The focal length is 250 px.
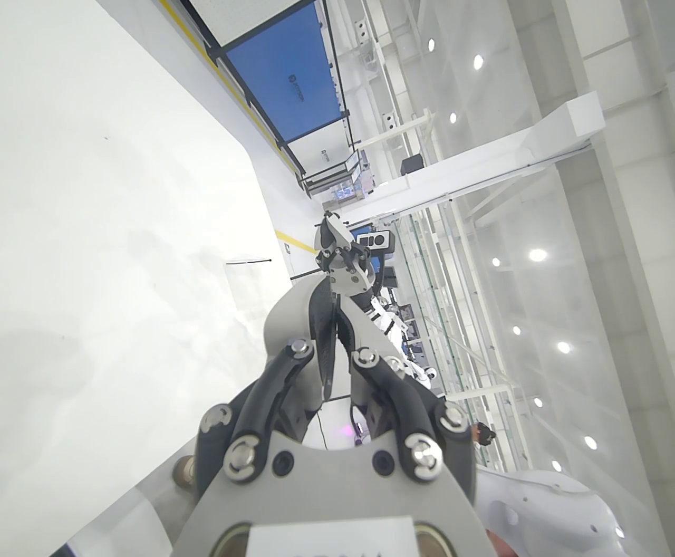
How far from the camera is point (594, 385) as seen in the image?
3099 millimetres

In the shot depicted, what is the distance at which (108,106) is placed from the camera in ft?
0.923

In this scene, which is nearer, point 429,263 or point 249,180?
point 249,180

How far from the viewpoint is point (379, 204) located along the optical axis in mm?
3819

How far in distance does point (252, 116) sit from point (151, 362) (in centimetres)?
274.9

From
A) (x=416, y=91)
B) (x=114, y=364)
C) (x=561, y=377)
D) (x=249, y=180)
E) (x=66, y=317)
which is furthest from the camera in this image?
(x=416, y=91)

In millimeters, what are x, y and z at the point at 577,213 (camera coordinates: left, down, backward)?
(-2911, -984, -2777)

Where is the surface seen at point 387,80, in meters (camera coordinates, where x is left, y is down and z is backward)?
(-1.033, -4.098, -4.496)

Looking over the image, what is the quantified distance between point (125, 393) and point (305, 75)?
2.862 m

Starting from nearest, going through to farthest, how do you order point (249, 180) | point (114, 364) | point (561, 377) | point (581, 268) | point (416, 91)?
point (114, 364) < point (249, 180) < point (581, 268) < point (561, 377) < point (416, 91)

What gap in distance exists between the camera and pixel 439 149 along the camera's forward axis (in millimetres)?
4611

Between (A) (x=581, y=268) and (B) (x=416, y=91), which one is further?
(B) (x=416, y=91)

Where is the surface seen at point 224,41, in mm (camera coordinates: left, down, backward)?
(825, -1919, -1751)

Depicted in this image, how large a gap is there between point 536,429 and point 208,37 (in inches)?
278.96

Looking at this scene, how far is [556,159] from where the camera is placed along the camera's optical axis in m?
2.681

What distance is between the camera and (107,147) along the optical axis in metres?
0.268

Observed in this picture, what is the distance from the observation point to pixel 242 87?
2121 mm

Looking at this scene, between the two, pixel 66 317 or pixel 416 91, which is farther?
pixel 416 91

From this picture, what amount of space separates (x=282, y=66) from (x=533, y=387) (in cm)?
586.9

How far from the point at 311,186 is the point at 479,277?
371.7 centimetres

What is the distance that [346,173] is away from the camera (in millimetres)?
3513

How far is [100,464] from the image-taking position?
182 millimetres

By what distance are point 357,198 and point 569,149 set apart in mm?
2721
